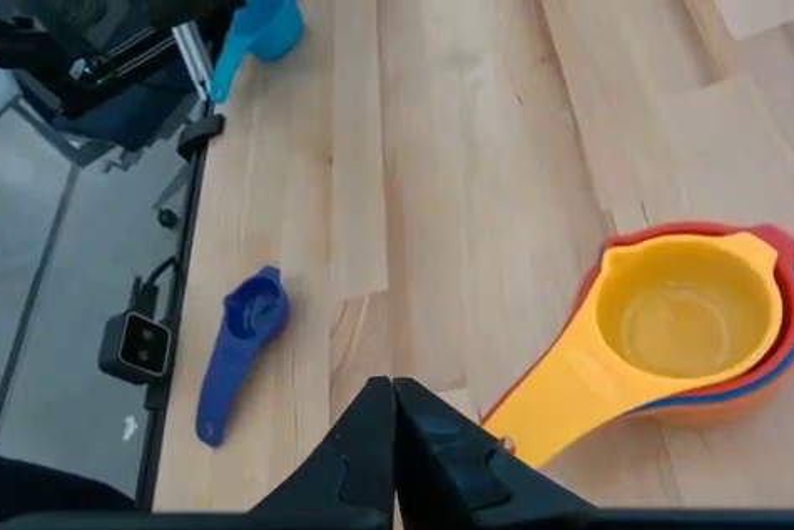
Q: Which direction, left or right, aligns the end effector with the yellow cup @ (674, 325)?
A: Right
